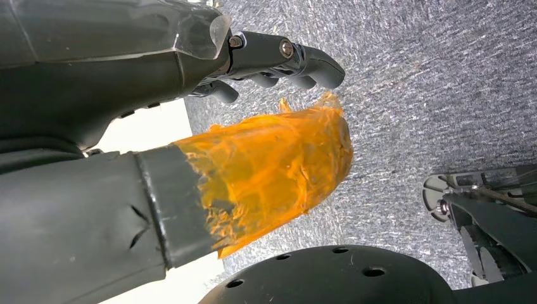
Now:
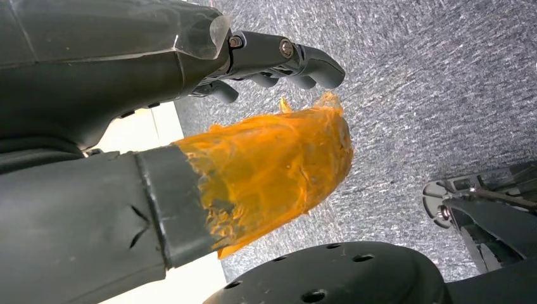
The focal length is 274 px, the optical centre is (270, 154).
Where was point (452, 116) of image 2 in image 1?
[463, 110]
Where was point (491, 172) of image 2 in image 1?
[496, 171]
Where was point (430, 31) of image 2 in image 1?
[453, 18]
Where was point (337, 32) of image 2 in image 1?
[352, 11]
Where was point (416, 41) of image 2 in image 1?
[436, 27]
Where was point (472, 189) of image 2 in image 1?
[474, 186]
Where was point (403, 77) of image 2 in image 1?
[417, 65]
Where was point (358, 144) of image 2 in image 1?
[363, 130]
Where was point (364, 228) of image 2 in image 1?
[360, 215]
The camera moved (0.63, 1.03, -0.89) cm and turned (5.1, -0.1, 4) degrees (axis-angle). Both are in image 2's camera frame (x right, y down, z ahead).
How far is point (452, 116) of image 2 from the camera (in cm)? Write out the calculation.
In image 1: (463, 110)
Lens distortion: small
Without the rotation = (463, 110) rotated by (-5.1, 0.1, -4) degrees = (459, 122)
Disparity in x = 459 - 452 = 7 px, too small to triangulate
Depth ≈ 47.6 cm
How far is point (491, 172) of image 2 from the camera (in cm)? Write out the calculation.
In image 1: (496, 171)
Lens distortion: small
Without the rotation = (496, 171) rotated by (-5.1, 0.1, -4) degrees = (500, 180)
Disparity in x = 500 - 491 = 9 px, too small to triangulate
Depth ≈ 43.9 cm
